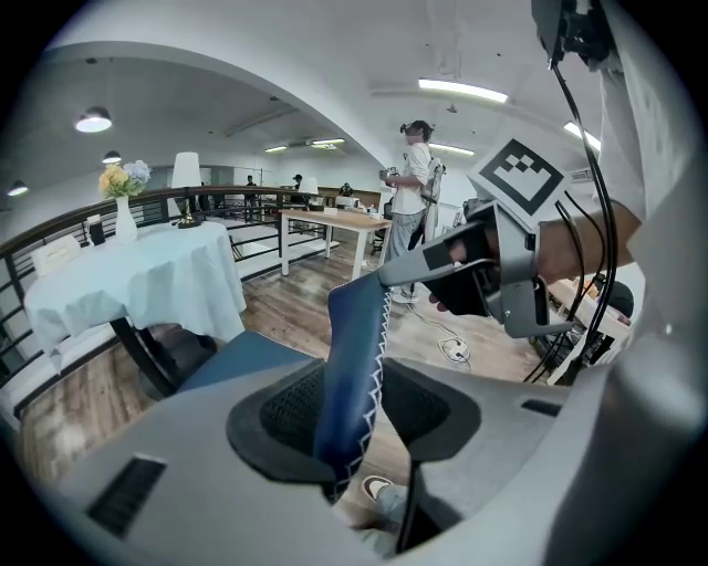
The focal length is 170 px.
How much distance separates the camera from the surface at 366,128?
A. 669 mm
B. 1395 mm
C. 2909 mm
C
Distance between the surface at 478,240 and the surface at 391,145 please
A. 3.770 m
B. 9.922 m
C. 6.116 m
C
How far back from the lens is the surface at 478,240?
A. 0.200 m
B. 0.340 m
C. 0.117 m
C
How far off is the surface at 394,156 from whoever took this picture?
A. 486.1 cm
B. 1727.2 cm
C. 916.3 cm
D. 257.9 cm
A
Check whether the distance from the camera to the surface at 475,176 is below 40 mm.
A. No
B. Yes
A
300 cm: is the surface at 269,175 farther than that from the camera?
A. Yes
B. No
A
